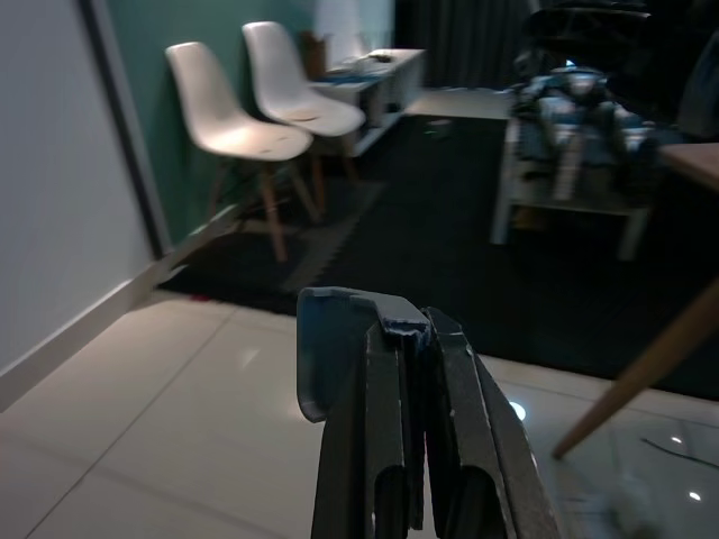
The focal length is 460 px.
Q: Camera-to-pixel <508, 445> range?
A: Roughly 2.8 inches from the viewpoint.
Q: How far into the scene is pixel <328, 457>, counting from the camera?
A: Looks like 2.8 inches.
Q: Which is at a greater distance from the camera, pixel <470, 447> or pixel <379, 301>?
A: Pixel <379, 301> lies farther out.
Q: Can you tell how far pixel <497, 439> is from the camera?
A: Close to 2.8 inches.
Q: Going by depth from the camera, is pixel <565, 173> the nearer one relative to pixel <591, 439>? Answer yes or no.
A: No
